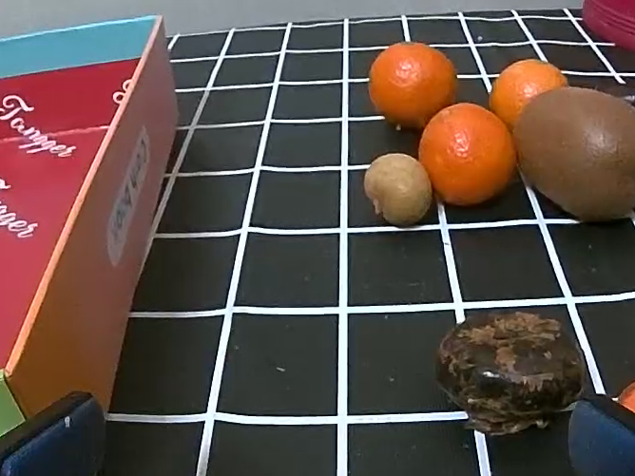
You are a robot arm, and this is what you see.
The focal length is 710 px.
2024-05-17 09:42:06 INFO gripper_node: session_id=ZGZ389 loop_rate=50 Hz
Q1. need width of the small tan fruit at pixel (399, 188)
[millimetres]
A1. 24

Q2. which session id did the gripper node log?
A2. ZGZ389

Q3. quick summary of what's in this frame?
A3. A wrist-camera view of several orange citrus fruits, a brown kiwi-like fruit, a small tan round item and a dark glossy lump on a black and white grid cloth, with an open red and orange box on the left.

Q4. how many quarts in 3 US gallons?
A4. 3 US gallons is 12 quarts.

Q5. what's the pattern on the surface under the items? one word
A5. Grid

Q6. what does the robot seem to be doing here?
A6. It looks like it's about to pick up one of the items, possibly to sort them into the box, though a still can't confirm that.

